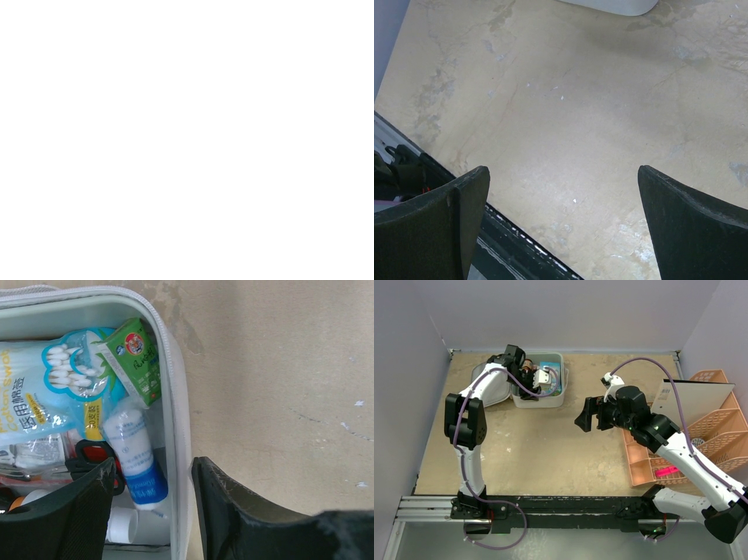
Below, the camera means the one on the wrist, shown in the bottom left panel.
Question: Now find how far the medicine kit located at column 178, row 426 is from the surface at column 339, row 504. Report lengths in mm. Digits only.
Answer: 177

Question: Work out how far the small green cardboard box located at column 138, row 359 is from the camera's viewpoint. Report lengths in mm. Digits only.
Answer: 175

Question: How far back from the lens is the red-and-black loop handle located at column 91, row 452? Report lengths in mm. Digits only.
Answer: 212

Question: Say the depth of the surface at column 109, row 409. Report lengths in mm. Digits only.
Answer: 189

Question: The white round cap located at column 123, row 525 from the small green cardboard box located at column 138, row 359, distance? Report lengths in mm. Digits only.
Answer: 135

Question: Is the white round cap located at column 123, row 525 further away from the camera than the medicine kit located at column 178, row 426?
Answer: Yep

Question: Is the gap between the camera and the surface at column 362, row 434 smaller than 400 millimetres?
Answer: Yep

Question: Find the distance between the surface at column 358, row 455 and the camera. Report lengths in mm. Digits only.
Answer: 225

